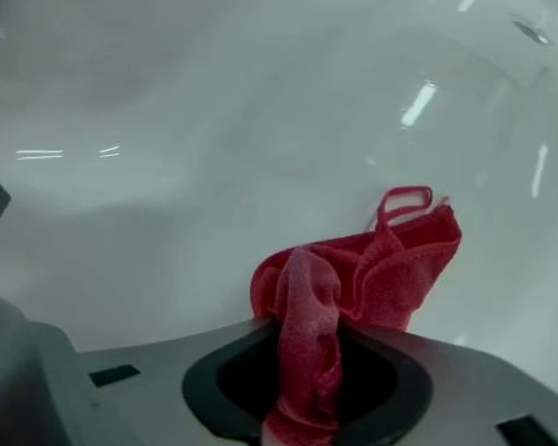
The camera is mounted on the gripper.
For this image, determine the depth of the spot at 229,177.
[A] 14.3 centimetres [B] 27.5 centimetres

[A]

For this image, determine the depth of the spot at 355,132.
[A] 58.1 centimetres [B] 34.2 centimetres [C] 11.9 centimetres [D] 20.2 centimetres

[C]

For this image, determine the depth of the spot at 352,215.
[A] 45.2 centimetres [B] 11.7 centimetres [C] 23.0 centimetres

[B]

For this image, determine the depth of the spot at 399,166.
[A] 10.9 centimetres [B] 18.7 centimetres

[A]

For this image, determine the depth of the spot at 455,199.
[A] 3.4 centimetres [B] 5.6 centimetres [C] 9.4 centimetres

[C]

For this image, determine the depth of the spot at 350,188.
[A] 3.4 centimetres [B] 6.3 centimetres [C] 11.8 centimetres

[C]

